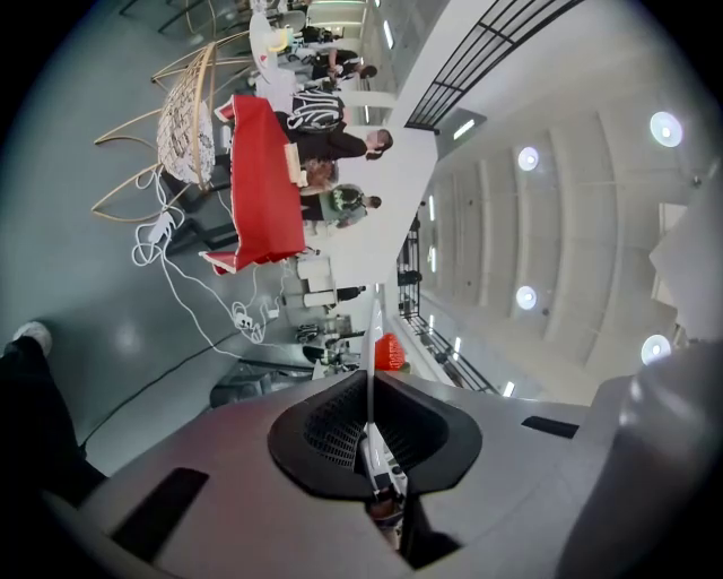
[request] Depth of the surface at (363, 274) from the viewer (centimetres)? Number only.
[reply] 415.8
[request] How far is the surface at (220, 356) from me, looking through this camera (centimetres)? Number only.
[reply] 100.8
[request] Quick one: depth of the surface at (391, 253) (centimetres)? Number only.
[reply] 416.0
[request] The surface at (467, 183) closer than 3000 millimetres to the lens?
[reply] No.
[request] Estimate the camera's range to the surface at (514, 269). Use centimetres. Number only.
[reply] 438.5
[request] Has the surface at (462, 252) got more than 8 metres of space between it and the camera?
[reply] No.
